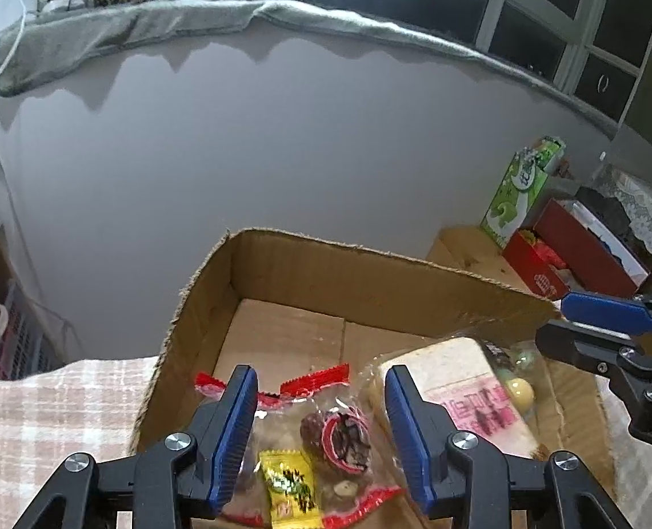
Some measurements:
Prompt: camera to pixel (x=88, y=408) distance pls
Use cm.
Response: Roughly 16.7 cm from the viewpoint.

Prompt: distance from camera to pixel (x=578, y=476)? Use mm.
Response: 56 mm.

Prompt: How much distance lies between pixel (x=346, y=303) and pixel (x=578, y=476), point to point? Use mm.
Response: I'd say 199 mm.

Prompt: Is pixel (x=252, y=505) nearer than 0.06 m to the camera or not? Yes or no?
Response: No

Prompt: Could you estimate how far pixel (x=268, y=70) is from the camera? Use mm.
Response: That's 467 mm.

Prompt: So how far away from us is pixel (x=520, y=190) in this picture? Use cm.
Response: It's roughly 75.9 cm from the lens.

